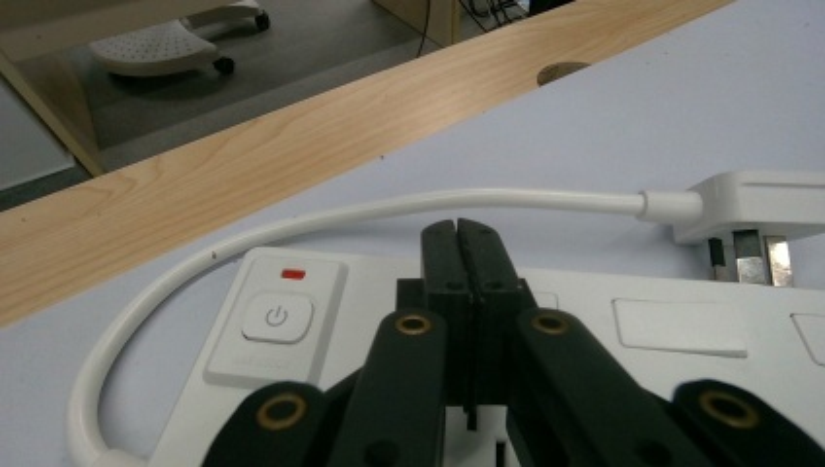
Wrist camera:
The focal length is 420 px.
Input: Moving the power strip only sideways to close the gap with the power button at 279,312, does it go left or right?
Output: left
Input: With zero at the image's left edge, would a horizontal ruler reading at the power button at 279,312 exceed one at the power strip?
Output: no
